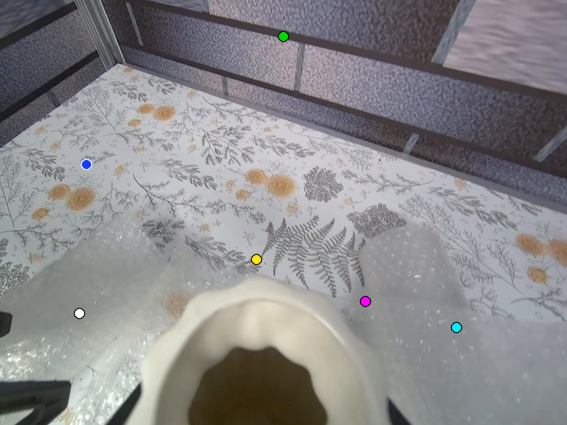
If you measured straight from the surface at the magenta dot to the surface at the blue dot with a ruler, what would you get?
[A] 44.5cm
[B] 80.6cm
A

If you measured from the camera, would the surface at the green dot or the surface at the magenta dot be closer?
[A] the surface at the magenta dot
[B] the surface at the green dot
A

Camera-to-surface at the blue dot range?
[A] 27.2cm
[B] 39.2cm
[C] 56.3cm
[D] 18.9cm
B

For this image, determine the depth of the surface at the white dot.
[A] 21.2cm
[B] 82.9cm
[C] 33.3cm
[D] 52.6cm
A

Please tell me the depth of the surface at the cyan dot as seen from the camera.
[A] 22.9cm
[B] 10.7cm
A

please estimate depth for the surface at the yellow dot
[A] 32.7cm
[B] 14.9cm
A

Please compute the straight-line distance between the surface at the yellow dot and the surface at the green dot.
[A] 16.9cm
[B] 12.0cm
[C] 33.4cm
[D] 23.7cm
C

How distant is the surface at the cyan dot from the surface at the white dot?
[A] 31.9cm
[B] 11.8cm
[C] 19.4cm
A

